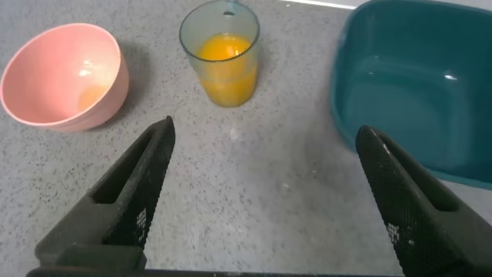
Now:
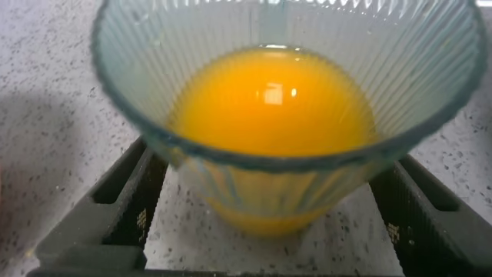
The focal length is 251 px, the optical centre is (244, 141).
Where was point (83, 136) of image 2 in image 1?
[153, 65]
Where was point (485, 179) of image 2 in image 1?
[320, 94]
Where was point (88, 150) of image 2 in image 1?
[156, 71]
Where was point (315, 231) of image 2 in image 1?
[245, 107]
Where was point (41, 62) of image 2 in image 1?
[128, 26]
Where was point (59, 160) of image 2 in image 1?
[144, 74]
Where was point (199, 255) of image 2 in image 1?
[200, 112]
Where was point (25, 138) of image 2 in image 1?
[127, 64]
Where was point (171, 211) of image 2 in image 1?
[190, 96]
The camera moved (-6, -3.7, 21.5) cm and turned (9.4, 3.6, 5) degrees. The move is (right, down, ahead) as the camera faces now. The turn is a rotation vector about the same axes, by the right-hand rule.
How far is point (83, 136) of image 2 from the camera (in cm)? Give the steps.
Same point in image 1: (153, 65)
Lens distortion: small
With the camera's turn undone = (153, 65) rotated by (-9.4, -3.6, -5) degrees = (134, 116)
Disparity in x = 134 - 83 = 51 px
Pixels from centre = 134 - 244 = -110 px
Depth = (focal length * move right - pixels from centre * move ahead) / disparity = (251 * (-6) - (-110) * 21.5) / 51 = (-1506 - (-2365)) / 51 = 859 / 51 = 16.8 cm
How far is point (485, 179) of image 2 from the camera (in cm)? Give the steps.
Same point in image 1: (320, 94)
Lens distortion: small
With the camera's turn undone = (320, 94) rotated by (-9.4, -3.6, -5) degrees = (299, 131)
Disparity in x = 299 - 485 = -186 px
Pixels from centre = 299 - 244 = 55 px
Depth = (focal length * move right - pixels from centre * move ahead) / disparity = (251 * (-6) - 55 * 21.5) / (-186) = (-1506 - 1182.5) / (-186) = -2688.5 / (-186) = 14.5 cm
